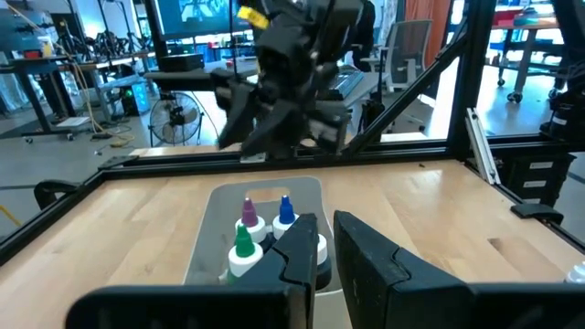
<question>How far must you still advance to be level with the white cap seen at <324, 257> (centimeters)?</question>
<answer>About 10.2 cm.</answer>
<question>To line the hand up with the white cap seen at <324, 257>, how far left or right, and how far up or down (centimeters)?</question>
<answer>Slide 1.3 cm to the right and 9.3 cm down.</answer>
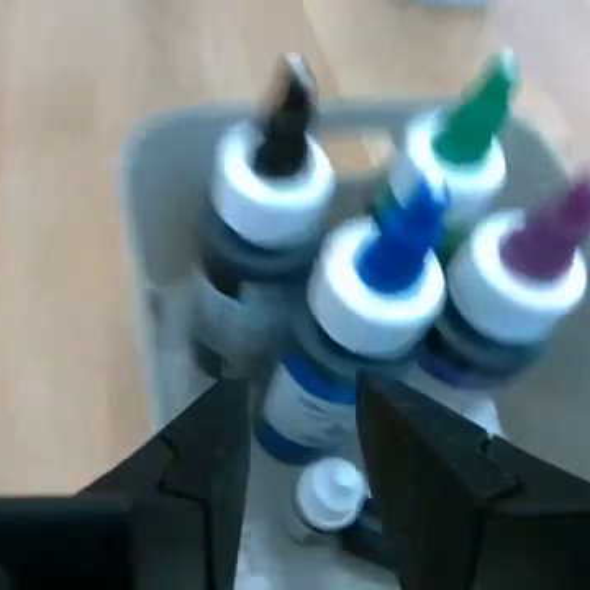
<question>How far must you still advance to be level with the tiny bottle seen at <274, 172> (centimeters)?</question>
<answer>About 3.0 cm.</answer>
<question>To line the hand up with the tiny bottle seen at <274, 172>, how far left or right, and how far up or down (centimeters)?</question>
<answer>Slide 0.6 cm to the left and 4.0 cm up.</answer>
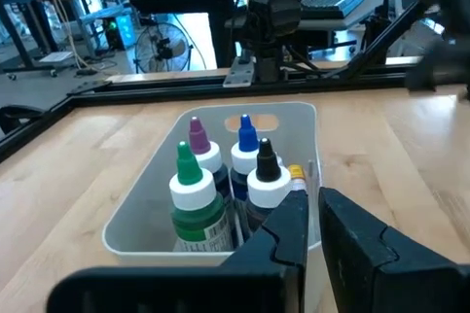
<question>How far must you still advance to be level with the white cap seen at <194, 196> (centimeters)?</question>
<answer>About 7.1 cm.</answer>
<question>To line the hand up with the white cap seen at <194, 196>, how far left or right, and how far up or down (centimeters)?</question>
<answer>Slide 6.2 cm to the left and 4.1 cm down.</answer>
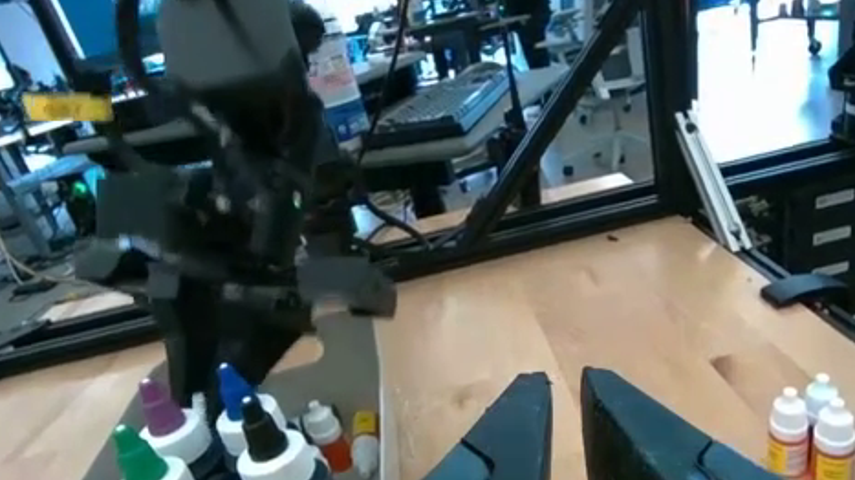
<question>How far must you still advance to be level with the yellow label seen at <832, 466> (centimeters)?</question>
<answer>About 13.7 cm.</answer>
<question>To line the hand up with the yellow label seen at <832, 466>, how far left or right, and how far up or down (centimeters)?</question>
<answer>Slide 14.5 cm to the right and 12.2 cm down.</answer>
